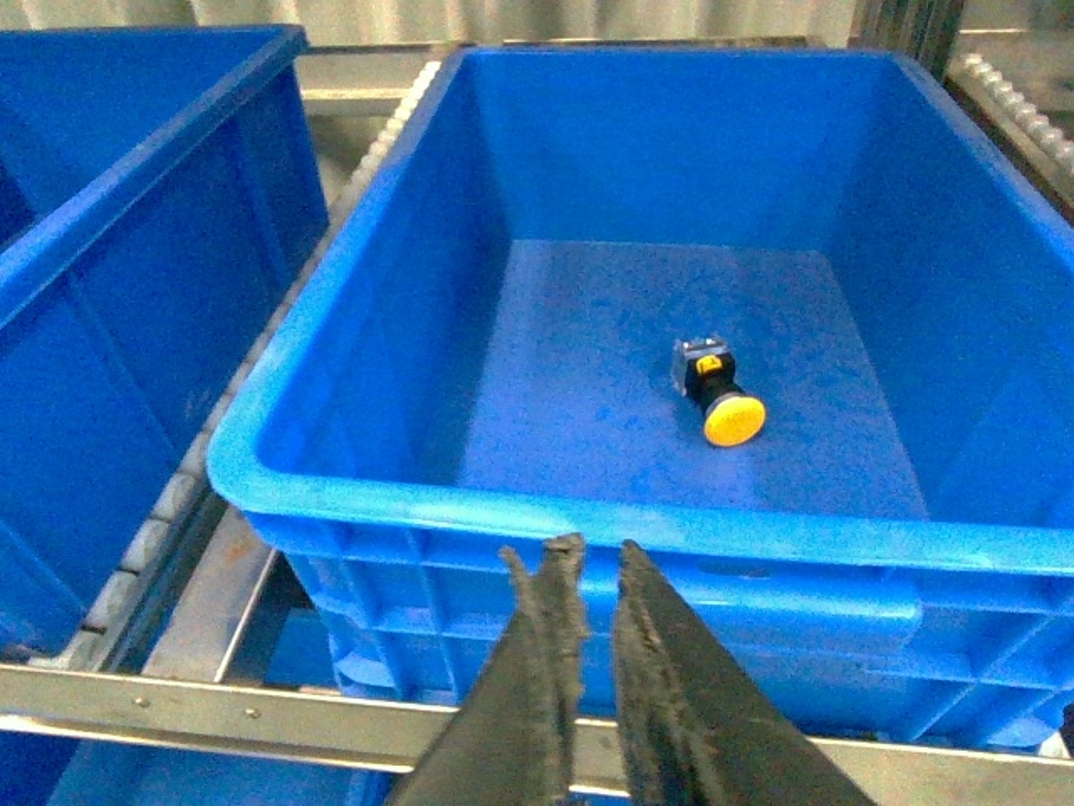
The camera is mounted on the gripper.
Depth to the yellow button at (735, 420), please. (in inches) Reply in plain English.
The image puts the yellow button at (735, 420) at a depth of 16.9 inches.

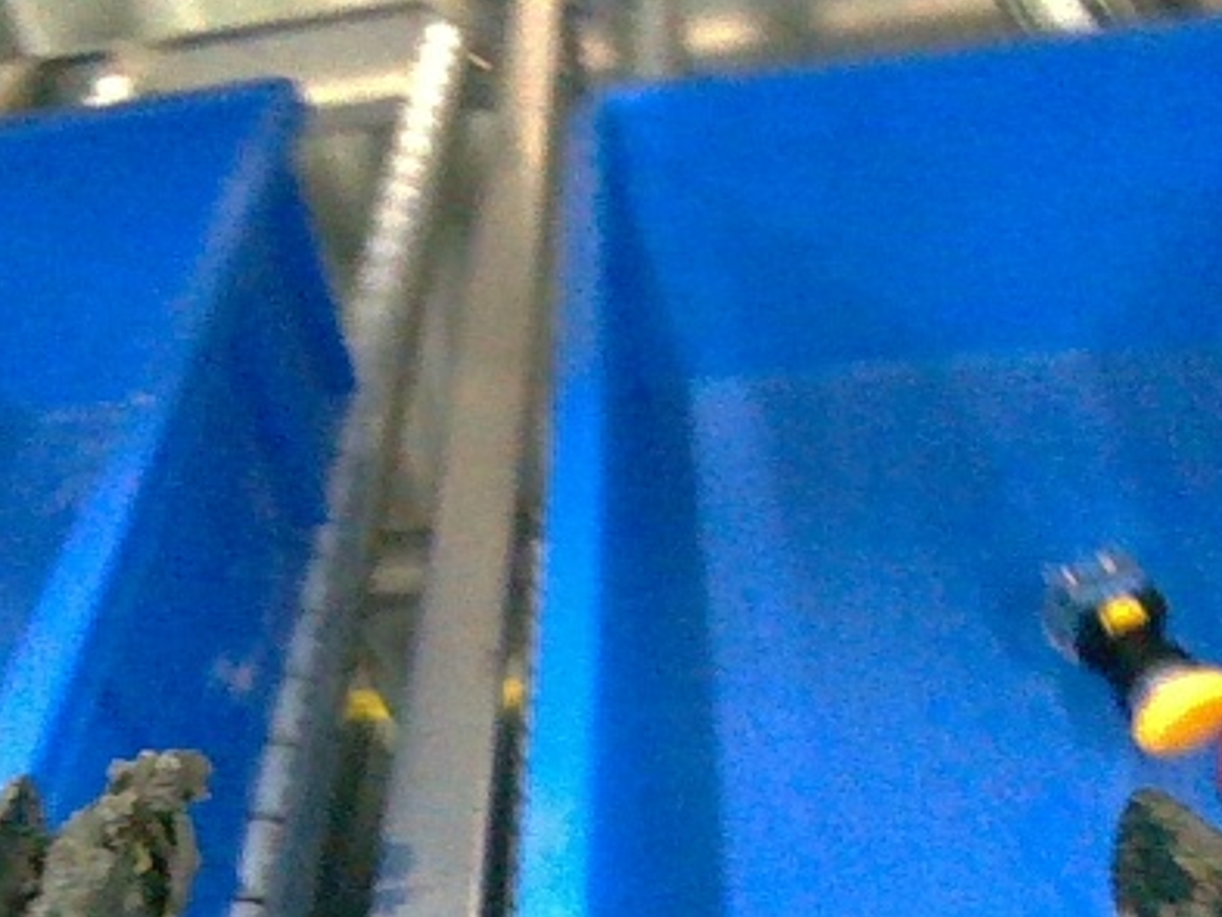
Depth to the yellow button at (1183, 704), please. (in inches) Reply in plain English.
The image puts the yellow button at (1183, 704) at a depth of 17.2 inches.

